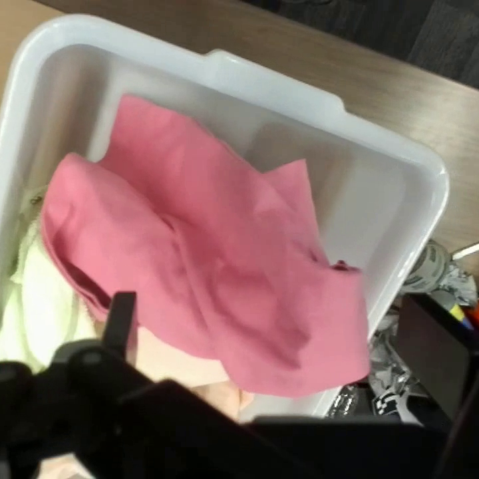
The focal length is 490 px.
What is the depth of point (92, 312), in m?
0.33
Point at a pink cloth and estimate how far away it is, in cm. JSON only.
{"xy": [183, 228], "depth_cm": 30.3}
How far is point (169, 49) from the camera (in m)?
0.25
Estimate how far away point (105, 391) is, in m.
0.10
